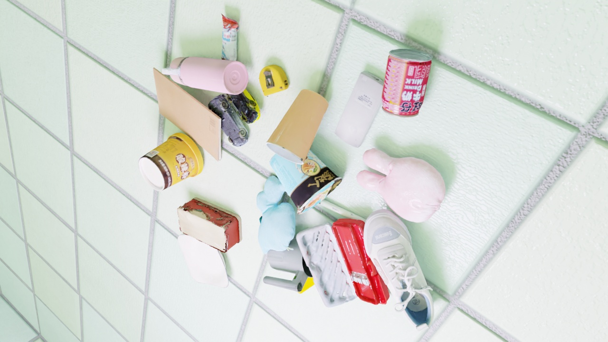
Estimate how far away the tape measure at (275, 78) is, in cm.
85.3
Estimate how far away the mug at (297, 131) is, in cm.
79.6
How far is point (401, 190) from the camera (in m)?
0.74
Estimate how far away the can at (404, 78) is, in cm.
68.5
